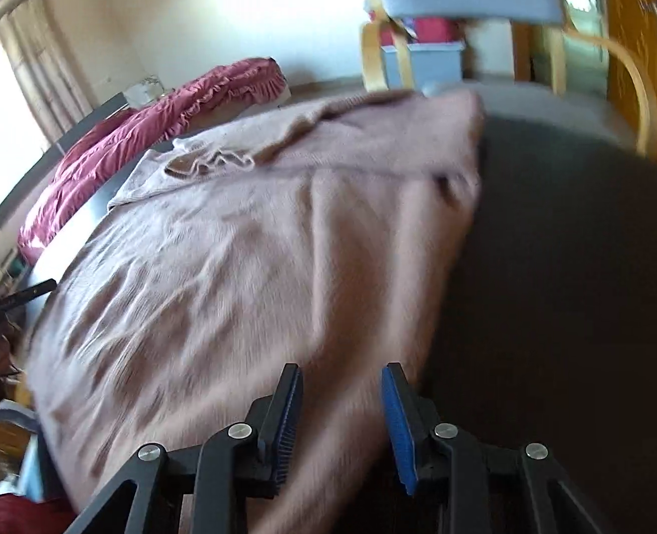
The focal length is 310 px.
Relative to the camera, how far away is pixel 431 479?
0.174ft

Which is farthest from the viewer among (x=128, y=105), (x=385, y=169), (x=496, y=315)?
(x=128, y=105)

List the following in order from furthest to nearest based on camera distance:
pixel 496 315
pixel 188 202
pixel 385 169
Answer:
pixel 188 202, pixel 385 169, pixel 496 315

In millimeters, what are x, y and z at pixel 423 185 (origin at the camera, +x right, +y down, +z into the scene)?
(62, -54, 191)

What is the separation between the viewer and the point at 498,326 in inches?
5.07

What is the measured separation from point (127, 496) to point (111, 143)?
5.266 ft

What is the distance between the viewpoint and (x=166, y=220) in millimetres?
287

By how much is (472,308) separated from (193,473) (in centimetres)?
13.7

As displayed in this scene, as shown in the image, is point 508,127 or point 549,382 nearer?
point 549,382

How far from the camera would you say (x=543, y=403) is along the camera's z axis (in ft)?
0.320

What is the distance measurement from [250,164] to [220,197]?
1.75 inches

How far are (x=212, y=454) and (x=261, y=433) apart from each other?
0.015 metres

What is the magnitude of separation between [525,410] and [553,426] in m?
0.015

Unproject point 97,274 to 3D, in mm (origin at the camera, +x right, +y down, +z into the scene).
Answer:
(-260, 2, 274)

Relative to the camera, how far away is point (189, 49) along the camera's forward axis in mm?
2305

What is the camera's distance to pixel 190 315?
7.07 inches

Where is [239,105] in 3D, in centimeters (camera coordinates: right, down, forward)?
(-50.3, -91.1, 151.0)

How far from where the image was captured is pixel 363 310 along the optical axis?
144 mm

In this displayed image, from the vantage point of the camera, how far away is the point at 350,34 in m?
1.888

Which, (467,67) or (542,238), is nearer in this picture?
(542,238)

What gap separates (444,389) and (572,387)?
63mm

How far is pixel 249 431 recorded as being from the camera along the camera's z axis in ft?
0.226
